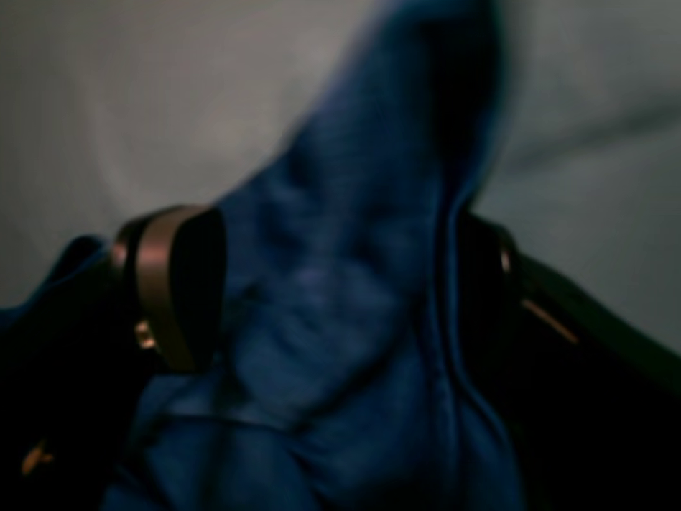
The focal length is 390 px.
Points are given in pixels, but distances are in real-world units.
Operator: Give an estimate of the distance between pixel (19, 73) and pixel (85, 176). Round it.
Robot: 11 centimetres
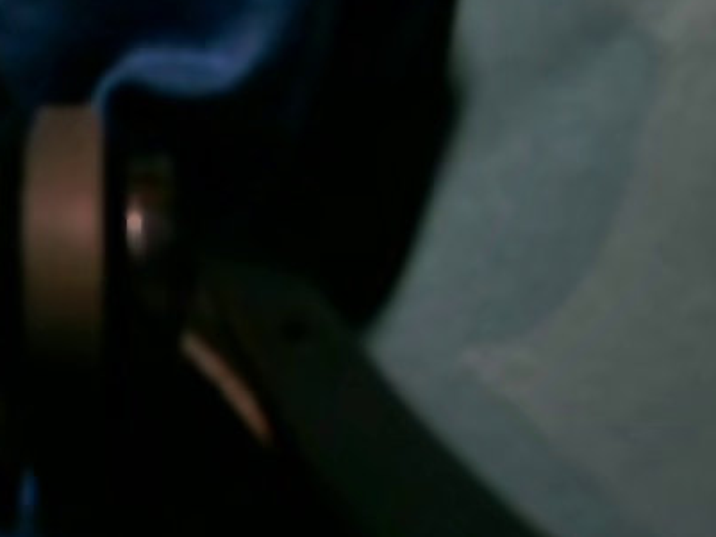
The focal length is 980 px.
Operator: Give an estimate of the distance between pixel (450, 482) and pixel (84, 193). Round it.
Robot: 4 centimetres
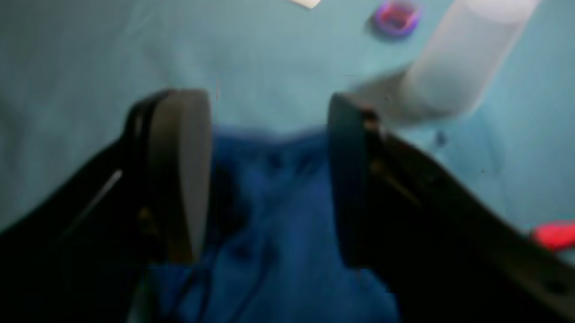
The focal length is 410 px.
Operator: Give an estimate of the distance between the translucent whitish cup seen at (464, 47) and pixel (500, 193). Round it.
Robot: 14 centimetres
